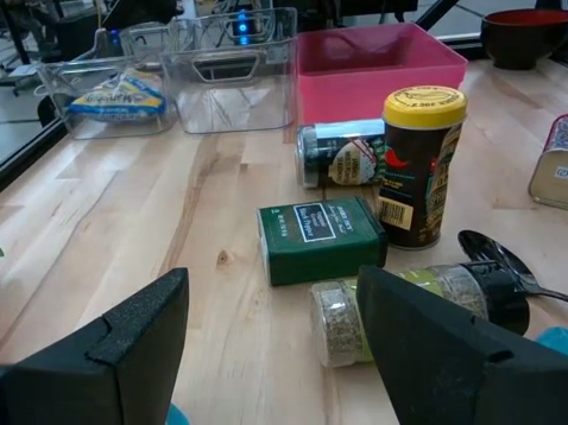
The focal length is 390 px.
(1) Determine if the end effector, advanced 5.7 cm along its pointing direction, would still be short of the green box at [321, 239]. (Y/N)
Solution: Y.
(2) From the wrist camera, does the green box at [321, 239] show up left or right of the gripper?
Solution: Right.
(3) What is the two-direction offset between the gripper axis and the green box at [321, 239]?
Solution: Right by 4.5 cm; down by 4.8 cm.
